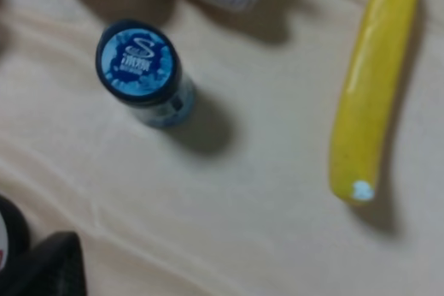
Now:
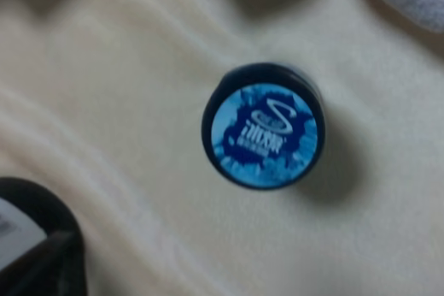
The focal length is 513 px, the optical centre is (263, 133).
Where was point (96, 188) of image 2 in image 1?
[33, 183]
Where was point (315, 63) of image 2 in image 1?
[182, 61]
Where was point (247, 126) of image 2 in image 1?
[124, 57]
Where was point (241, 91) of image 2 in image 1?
[116, 35]
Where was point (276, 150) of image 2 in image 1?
[146, 70]
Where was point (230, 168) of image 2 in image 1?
[118, 87]
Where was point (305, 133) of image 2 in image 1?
[162, 56]
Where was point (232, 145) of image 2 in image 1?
[117, 70]
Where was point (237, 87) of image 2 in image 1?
[113, 33]
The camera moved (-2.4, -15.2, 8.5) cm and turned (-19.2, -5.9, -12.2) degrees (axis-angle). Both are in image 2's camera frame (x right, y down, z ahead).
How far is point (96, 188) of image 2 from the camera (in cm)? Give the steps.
Match in image 1: (33, 183)
Lens distortion: small
With the camera's turn undone = (33, 183) rotated by (19.2, 5.9, 12.2) degrees = (99, -34)
Shift in y = -34 - 188 = -222 px
Pixels from centre = -34 - 133 = -167 px
Depth = (focal length * move down - pixels from centre * move ahead) / shift = (513 * (-15.2) - (-167) * 8.5) / (-222) = (-7797.6 - (-1419.5)) / (-222) = -6378.1 / (-222) = 28.7 cm
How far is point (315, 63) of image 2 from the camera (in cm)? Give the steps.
Match in image 1: (182, 61)
Lens distortion: small
With the camera's turn undone = (182, 61) rotated by (19.2, 5.9, 12.2) degrees = (268, -140)
Shift in y = -140 - 63 = -203 px
Pixels from centre = -140 - 133 = -273 px
Depth = (focal length * move down - pixels from centre * move ahead) / shift = (513 * (-15.2) - (-273) * 8.5) / (-203) = (-7797.6 - (-2320.5)) / (-203) = -5477.1 / (-203) = 27.0 cm
